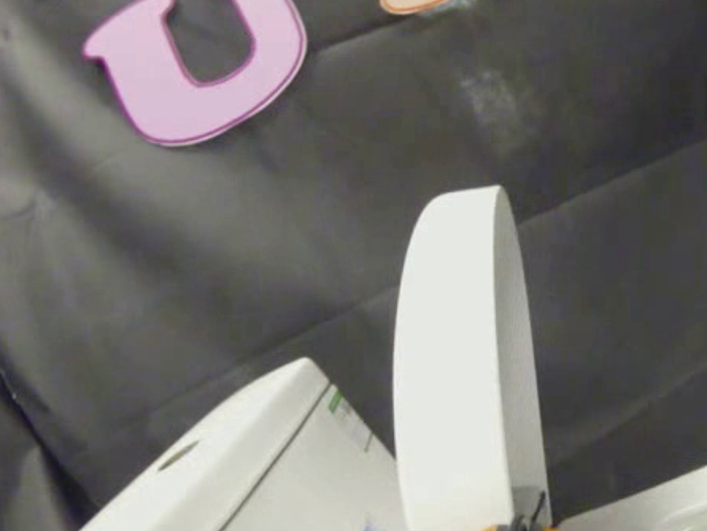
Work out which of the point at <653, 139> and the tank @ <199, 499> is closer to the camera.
The tank @ <199, 499>
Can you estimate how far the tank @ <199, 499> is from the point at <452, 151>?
21.3 inches
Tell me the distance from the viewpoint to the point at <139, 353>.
25.8 inches
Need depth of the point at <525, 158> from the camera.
25.5 inches
